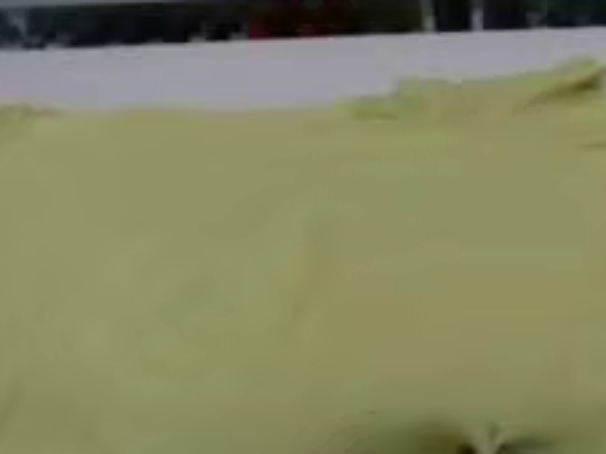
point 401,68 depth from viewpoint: 68.6 cm
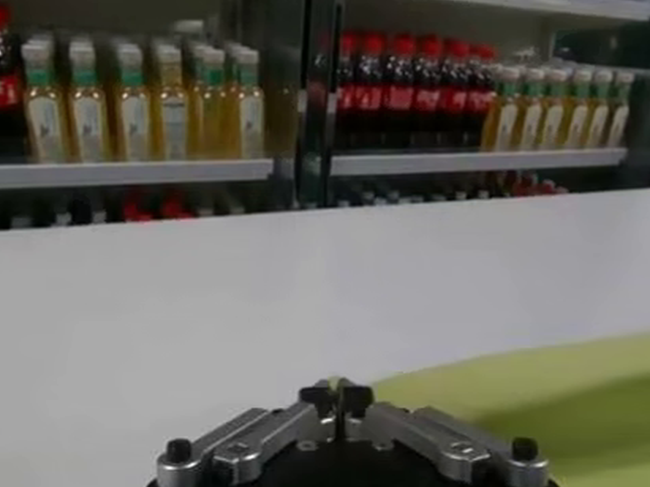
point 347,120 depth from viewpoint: 109.4 cm
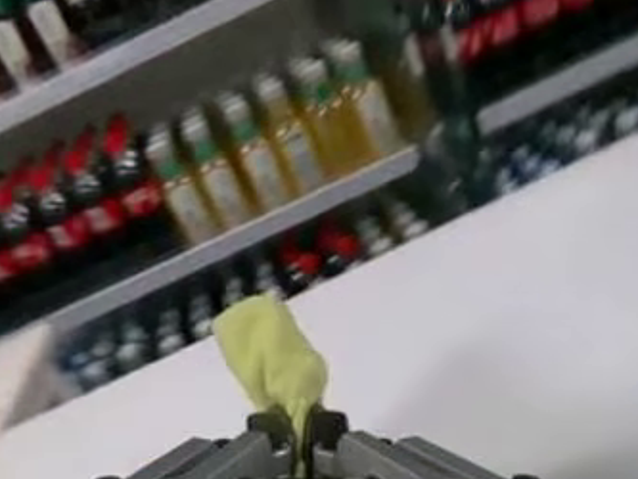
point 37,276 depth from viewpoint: 107.1 cm
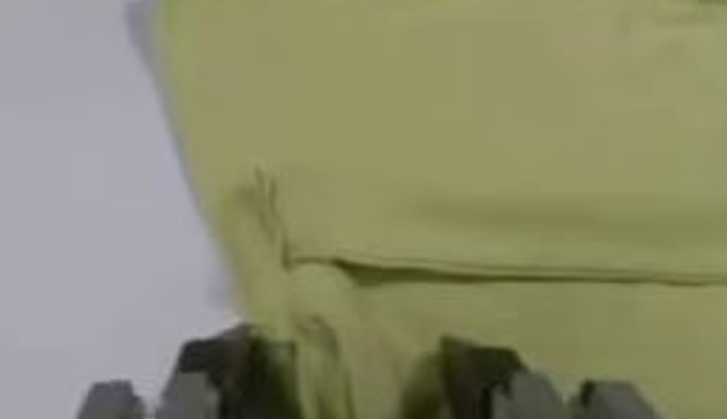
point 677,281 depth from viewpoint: 28.7 cm
